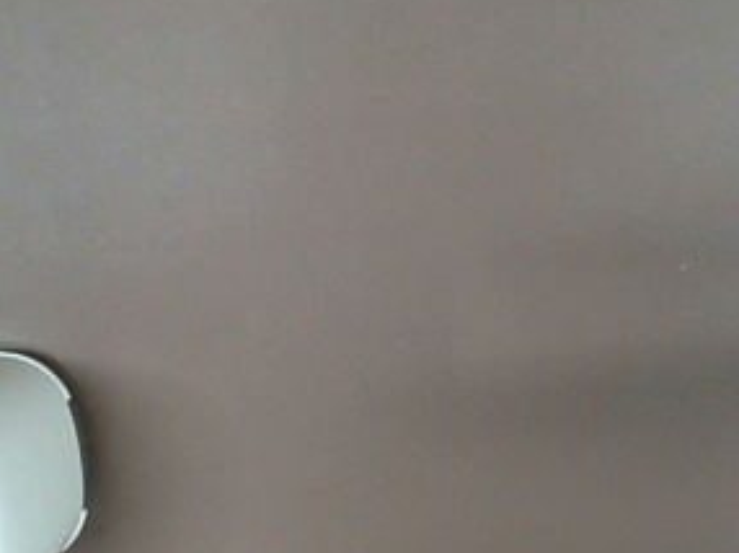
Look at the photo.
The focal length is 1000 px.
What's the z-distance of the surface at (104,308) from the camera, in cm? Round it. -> roughly 60 centimetres
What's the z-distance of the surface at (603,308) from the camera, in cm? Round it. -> roughly 61 centimetres
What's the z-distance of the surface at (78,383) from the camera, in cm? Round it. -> roughly 61 centimetres
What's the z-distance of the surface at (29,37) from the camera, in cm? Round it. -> roughly 59 centimetres
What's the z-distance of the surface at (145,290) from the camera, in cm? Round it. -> roughly 60 centimetres
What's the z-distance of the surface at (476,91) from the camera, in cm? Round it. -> roughly 60 centimetres
